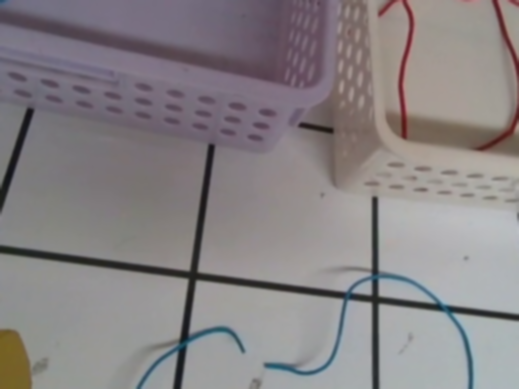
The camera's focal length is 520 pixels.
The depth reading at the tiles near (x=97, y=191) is 27.1 cm.
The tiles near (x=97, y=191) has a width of 9.4 cm.
